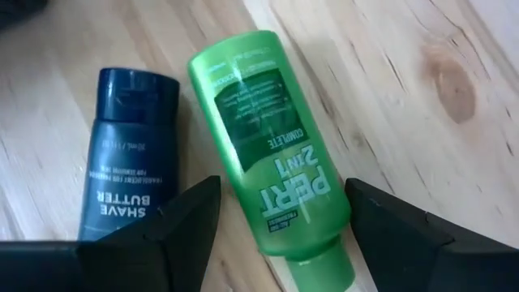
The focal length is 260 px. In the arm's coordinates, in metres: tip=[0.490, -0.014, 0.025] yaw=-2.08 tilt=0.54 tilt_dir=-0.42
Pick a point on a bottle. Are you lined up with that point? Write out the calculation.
Bottle: pixel (294, 203)
Spot straight below the gripper: (285, 194)
Offset right in the picture ≈ 0.002 m
Offset up in the picture ≈ -0.003 m
Picture right, in the arm's axes = (cos(yaw), sin(yaw)) = (cos(-2.08), sin(-2.08)) = (-0.487, -0.873)
Picture up, in the arm's axes = (-sin(yaw), cos(yaw)) = (0.873, -0.487)
Move = offset right * picture right + offset up * picture up = 0.002 * (-0.487, -0.873) + (-0.003) * (0.873, -0.487) = (-0.004, 0.000) m
Target = tip + move = (0.490, -0.014) + (-0.004, 0.000) = (0.486, -0.014) m
Distance to move = sqrt((-0.004)^2 + 0.000^2) = 0.004 m
Lined up (within 0.02 m)? 0.004 < 0.02, so yes
